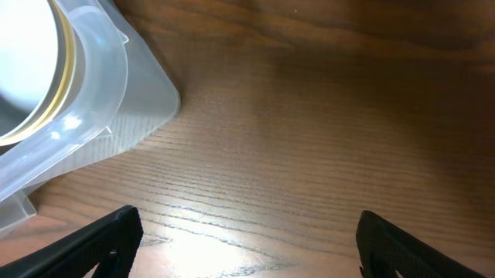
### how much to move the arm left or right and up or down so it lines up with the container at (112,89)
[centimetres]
left by 4.6 cm, up by 5.0 cm

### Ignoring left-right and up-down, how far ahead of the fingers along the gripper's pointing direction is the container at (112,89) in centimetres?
approx. 1.4 cm

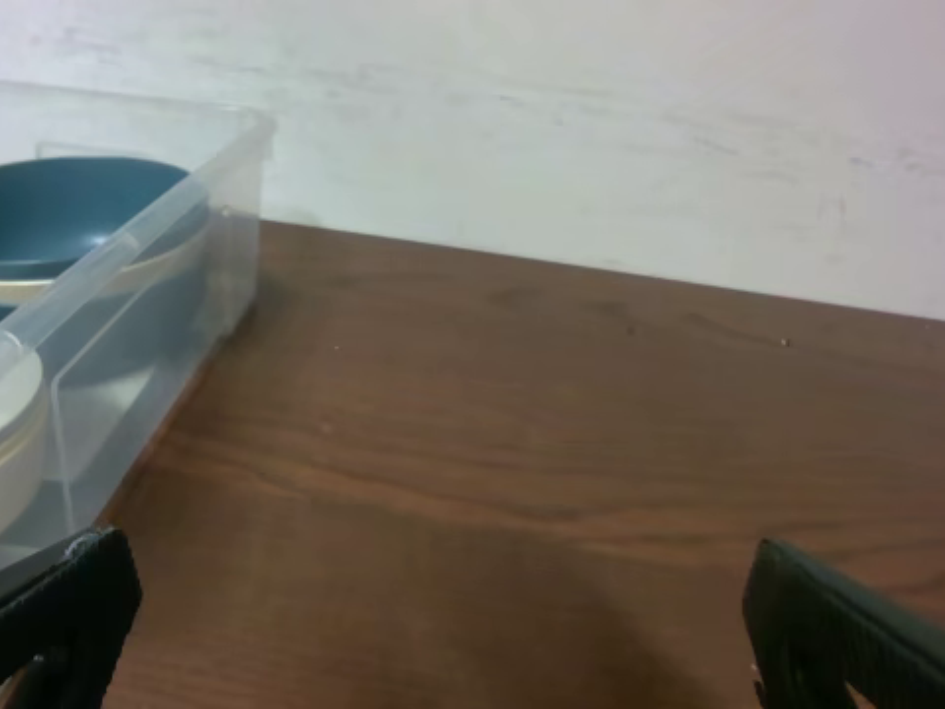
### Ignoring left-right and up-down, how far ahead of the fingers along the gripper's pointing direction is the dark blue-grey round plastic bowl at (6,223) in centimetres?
approx. 32.6 cm

